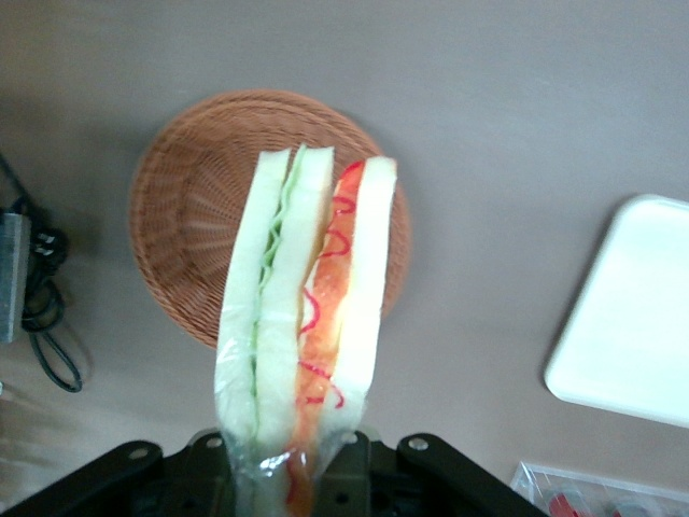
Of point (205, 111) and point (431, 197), point (205, 111) is higher.
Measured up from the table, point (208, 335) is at 0.051 m.
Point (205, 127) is 0.038 m above the table.
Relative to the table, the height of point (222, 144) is 0.016 m.
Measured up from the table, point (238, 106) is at 0.054 m.
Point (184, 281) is 0.028 m above the table.
